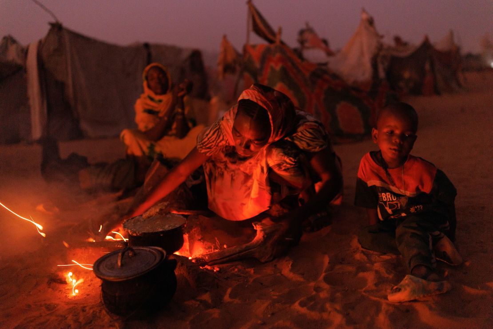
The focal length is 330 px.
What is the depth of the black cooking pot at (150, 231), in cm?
198.8
